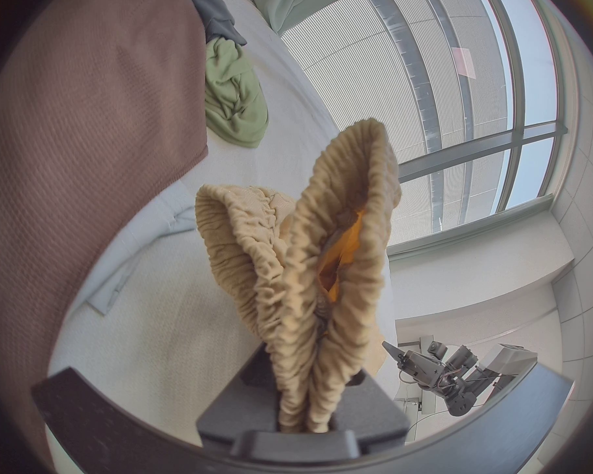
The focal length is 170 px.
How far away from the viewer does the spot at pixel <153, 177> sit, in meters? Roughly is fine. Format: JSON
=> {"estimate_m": 0.07}
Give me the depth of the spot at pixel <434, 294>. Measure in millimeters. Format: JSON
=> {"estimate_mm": 1495}
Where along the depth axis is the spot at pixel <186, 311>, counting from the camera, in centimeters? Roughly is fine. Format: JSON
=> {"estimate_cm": 9}
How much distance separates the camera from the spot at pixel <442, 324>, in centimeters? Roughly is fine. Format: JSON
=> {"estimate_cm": 153}
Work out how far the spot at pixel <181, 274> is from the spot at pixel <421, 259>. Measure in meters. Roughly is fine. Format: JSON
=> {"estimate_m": 2.28}
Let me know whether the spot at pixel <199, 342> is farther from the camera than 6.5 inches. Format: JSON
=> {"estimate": false}
